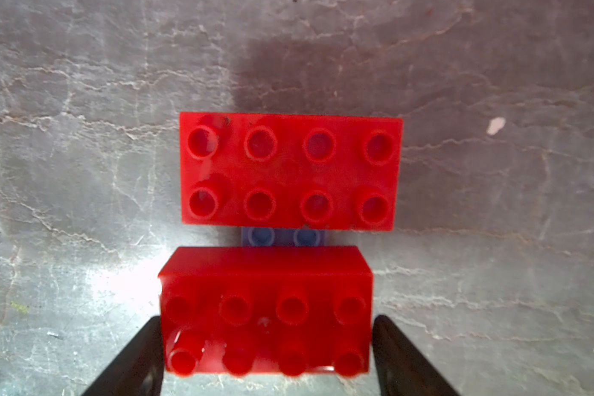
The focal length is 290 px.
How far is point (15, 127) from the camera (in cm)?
12.3
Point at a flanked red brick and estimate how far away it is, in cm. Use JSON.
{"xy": [265, 276], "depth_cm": 8.7}
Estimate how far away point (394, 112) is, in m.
0.12
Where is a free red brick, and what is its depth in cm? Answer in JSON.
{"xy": [290, 171], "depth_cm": 8.1}
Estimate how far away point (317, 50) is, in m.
0.11
